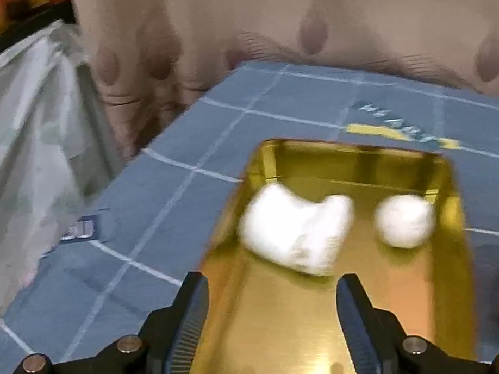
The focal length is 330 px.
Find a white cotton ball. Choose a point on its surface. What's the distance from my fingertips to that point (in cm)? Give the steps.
Where the fingertips would meet: pixel (271, 276), depth ≈ 13.1 cm
White cotton ball: pixel (402, 218), depth ≈ 24.3 cm
Forward = object depth - fingertip depth = 24.3 - 13.1 = 11.2 cm
Right of the fingertips ≈ 10.1 cm
Down from the fingertips ≈ -1.3 cm
Straight-line distance = √(forward² + right² + down²) = √(11.2² + 10.1² + (-1.3)²) = 15.1 cm
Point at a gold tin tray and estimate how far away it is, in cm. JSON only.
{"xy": [272, 366], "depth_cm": 20.1}
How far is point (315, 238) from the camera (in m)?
0.238
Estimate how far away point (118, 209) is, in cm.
31.5
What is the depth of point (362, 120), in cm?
40.0
